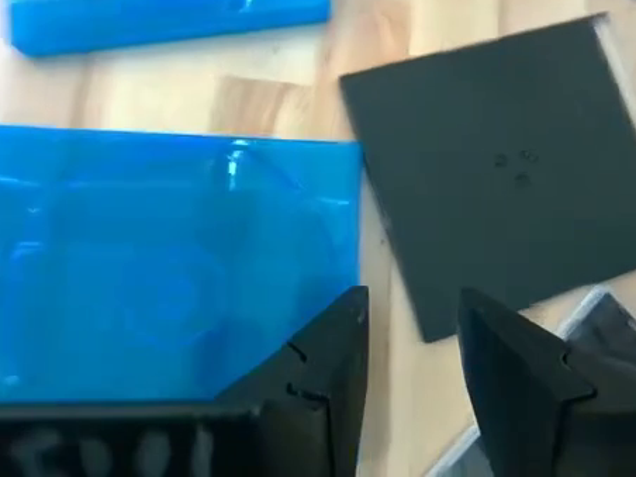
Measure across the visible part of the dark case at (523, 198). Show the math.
Physical size ≈ 13.7 cm
Edge pixels: (472, 46), (557, 296)
Size in the image = √((557 − 472)² + (296 − 46)²) = 264 px
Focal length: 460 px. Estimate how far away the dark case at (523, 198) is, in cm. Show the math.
Depth = focal length × physical size / size in the image = 460 × 13.7 / 264 = 23.9 cm
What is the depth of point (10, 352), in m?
0.180
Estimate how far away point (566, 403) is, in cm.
5.9
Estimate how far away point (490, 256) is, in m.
0.223
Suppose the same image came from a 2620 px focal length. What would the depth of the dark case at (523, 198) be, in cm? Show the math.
Depth = focal length × physical size / size in the image = 2620 × 13.7 / 264 = 136.0 cm
